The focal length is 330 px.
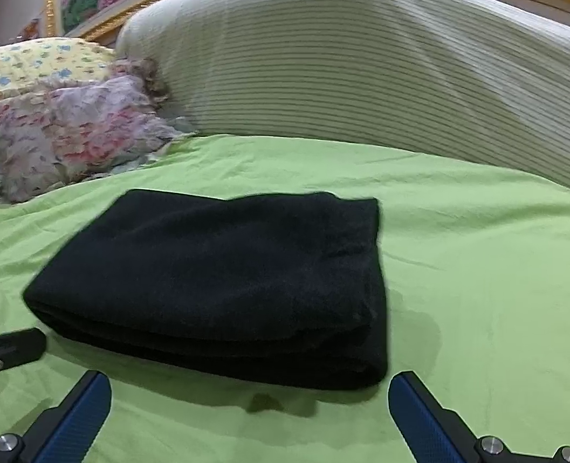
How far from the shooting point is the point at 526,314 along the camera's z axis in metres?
0.202

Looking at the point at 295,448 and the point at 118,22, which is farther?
the point at 118,22

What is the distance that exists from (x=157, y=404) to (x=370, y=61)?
50.9cm

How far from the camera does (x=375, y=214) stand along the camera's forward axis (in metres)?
0.205

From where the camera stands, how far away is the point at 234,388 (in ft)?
0.564

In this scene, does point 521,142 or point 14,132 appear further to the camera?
point 14,132

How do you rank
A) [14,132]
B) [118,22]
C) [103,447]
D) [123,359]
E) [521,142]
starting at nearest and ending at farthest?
[103,447]
[123,359]
[521,142]
[14,132]
[118,22]

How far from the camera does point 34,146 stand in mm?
489

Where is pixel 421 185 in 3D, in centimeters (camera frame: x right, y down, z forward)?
(17.0, -6.1, 38.7)

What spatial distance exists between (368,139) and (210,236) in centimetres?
37.9

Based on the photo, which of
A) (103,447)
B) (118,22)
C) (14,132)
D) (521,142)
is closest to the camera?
(103,447)

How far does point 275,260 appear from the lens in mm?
183

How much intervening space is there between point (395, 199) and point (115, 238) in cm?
29.1

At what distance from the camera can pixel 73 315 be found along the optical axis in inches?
6.55

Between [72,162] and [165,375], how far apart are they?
1.757 feet

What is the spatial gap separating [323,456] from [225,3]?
2.221 ft

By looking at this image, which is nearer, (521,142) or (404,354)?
(404,354)

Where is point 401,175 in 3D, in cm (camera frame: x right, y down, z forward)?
(15.0, -7.5, 40.9)

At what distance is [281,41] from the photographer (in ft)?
1.637

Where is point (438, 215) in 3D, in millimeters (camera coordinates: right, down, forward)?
(167, -21, 334)

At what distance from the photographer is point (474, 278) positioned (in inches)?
9.82

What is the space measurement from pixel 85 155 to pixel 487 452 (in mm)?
685

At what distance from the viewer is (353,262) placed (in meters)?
0.172
